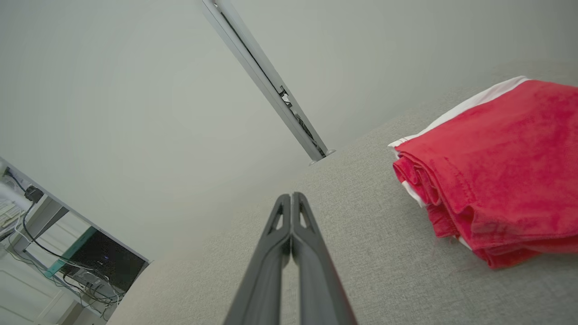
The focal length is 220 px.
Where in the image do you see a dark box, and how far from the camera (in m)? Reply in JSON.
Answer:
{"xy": [101, 262], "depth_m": 1.315}

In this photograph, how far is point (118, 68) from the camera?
25.07 inches

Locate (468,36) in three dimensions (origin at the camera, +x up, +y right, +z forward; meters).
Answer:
(0.373, 0.467, 0.552)

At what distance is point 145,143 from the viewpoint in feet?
2.49

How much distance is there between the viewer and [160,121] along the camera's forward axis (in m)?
0.72

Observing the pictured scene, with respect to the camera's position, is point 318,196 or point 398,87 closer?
point 318,196

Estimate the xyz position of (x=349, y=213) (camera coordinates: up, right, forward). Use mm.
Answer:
(-42, 77, 282)

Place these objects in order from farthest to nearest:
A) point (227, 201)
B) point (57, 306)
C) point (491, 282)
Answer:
1. point (57, 306)
2. point (227, 201)
3. point (491, 282)

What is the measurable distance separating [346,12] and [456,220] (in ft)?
1.98

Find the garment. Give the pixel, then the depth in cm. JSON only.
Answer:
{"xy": [501, 167], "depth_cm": 15.1}

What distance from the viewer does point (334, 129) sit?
28.40 inches

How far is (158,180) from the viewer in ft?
2.73

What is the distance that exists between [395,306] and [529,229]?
0.351 ft

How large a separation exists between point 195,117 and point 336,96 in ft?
1.45

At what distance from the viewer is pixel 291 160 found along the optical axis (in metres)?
0.78

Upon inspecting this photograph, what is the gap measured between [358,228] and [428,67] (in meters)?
0.59

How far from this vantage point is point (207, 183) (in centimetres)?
83.4

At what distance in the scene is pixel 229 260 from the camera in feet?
1.23

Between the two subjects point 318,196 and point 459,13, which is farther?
point 459,13
